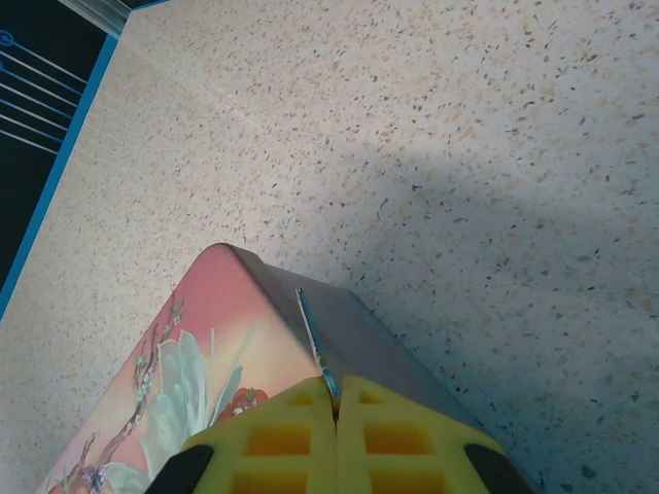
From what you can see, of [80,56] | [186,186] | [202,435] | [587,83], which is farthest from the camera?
[80,56]

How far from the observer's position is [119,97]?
468mm

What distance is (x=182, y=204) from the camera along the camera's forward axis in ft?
1.071

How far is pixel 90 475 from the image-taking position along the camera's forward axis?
0.146 metres

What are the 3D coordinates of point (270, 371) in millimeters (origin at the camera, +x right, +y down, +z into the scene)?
(-17, 33, 112)

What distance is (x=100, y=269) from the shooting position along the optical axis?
382mm

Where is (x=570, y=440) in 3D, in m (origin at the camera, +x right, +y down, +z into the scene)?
(0.084, 0.067, 0.140)

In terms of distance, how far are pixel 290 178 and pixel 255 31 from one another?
6.21 inches

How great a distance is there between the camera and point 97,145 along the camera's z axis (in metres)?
0.469

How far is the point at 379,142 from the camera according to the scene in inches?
8.86

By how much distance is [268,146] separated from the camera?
281mm

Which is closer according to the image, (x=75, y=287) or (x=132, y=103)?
(x=75, y=287)

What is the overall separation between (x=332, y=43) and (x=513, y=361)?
0.746 feet

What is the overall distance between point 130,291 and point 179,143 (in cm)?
13.6

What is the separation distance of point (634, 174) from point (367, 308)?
123 mm

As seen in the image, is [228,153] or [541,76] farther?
[228,153]

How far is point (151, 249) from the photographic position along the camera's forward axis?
0.336 m

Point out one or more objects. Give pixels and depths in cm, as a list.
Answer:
- key (315,334): 11.3 cm
